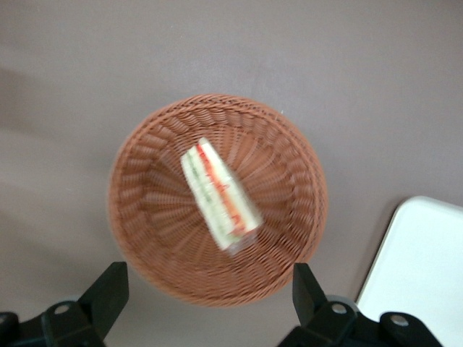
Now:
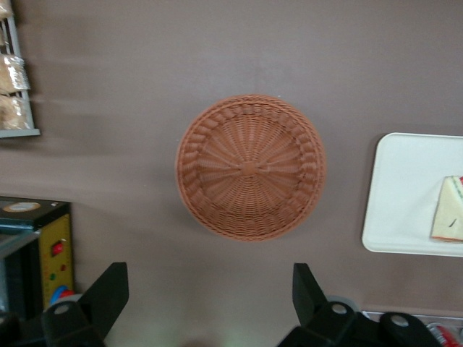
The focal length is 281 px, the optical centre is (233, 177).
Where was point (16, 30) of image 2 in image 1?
out of view
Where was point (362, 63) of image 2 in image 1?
[403, 96]
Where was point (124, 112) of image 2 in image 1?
[60, 79]
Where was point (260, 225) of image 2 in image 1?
[213, 282]
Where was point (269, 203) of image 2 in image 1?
[234, 254]
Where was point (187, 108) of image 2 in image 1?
[151, 96]
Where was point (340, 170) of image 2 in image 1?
[339, 231]
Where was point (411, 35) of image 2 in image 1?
out of view
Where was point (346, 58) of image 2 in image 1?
[384, 84]
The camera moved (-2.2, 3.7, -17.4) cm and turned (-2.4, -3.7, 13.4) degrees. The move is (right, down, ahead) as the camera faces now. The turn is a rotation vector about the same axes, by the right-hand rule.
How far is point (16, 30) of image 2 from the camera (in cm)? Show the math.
Same point in image 1: out of view, so can't triangulate
Estimated depth: about 56.0 cm
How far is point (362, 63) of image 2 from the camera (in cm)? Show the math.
Same point in image 1: (403, 96)
Lens distortion: small
With the camera's turn undone = (403, 96) rotated by (2.4, 3.7, -13.4) degrees = (405, 38)
Parallax in x = 405 - 362 = 43 px
Pixels from centre = 405 - 233 = 172 px
Depth = (focal length * move right - pixels from centre * move ahead) / parallax = (281 * (-2.2) - 172 * (-17.4)) / 43 = (-618.2 - (-2992.8)) / 43 = 2374.6 / 43 = 55.2 cm
